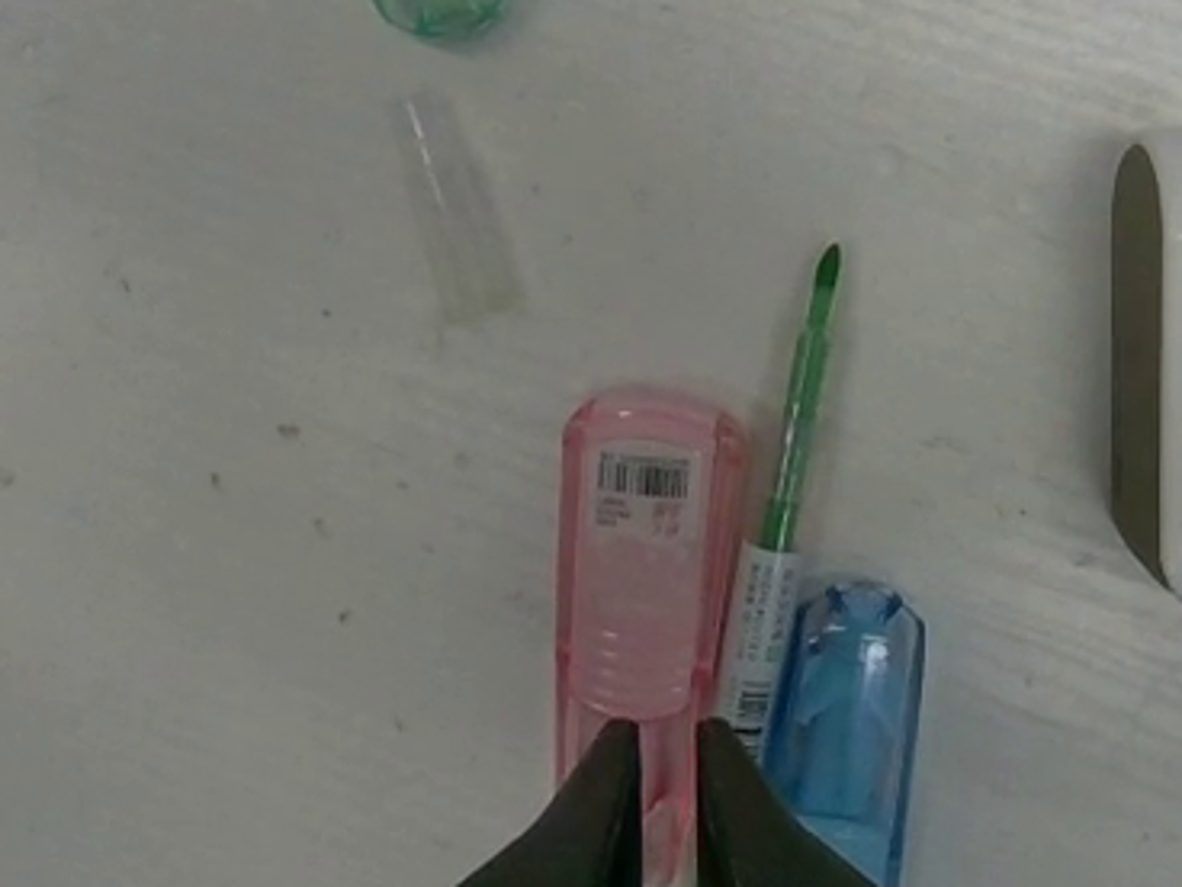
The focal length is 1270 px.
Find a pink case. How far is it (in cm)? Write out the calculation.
Pixel: (650, 454)
Endpoints: (557, 633), (717, 641)
Span in the image = sqrt((717 - 557)**2 + (641 - 633)**2) = 160 px
Actual span ~ 2.5 cm
Distance from the camera = focal length * actual span / span in the image = 1270 * 2.5 / 160 = 19.8 cm
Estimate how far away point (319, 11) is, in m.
0.18
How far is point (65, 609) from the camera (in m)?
0.21
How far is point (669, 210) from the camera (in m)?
0.18
